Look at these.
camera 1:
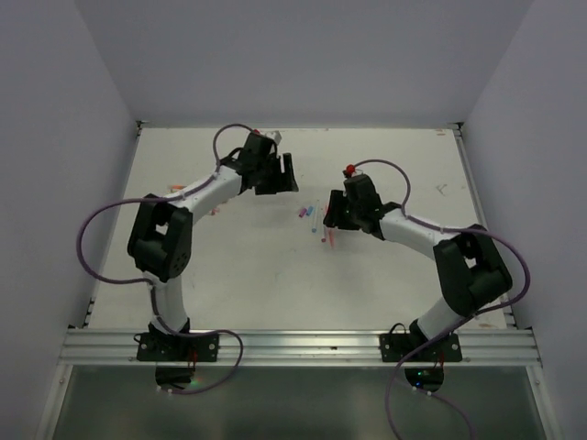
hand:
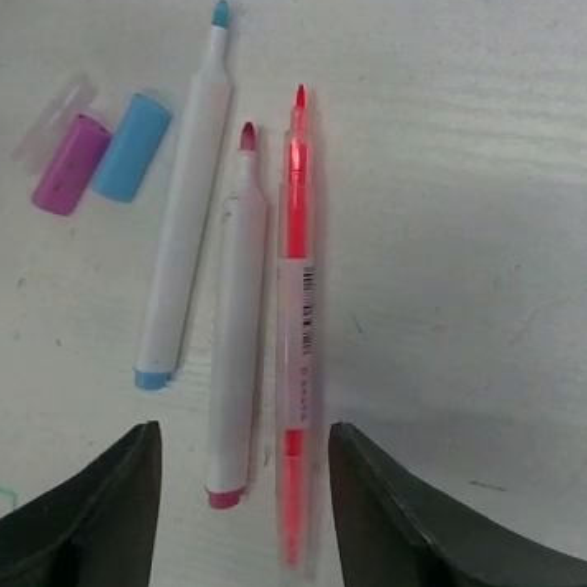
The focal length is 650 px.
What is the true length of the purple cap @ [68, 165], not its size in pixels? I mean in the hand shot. roughly 3.1 cm
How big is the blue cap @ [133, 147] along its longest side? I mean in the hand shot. roughly 3.1 cm
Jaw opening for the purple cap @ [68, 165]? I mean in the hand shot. roughly 1.2 cm
